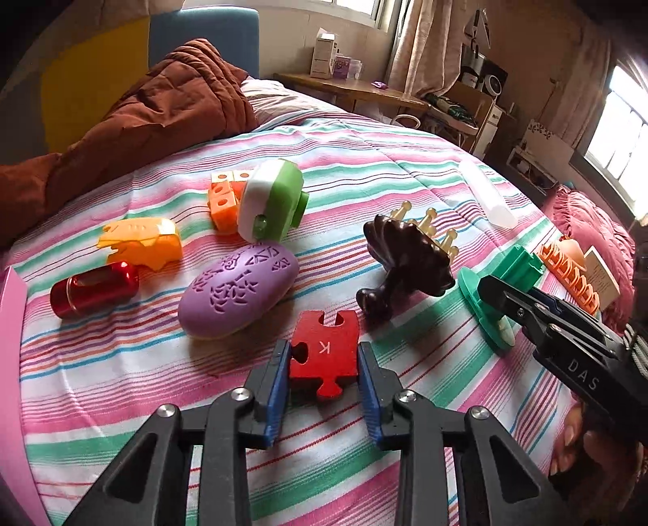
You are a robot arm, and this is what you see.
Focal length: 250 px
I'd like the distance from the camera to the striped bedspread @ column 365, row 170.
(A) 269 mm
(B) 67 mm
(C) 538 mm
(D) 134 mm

(A)

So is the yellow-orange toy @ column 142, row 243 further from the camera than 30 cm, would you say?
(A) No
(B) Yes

(A)

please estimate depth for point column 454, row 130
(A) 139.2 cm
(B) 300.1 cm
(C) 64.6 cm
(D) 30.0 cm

(A)

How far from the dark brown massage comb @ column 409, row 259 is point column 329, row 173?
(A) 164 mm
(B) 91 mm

(A)

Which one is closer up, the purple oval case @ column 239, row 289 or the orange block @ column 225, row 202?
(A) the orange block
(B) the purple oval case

(B)

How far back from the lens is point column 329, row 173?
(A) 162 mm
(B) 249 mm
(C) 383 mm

(B)

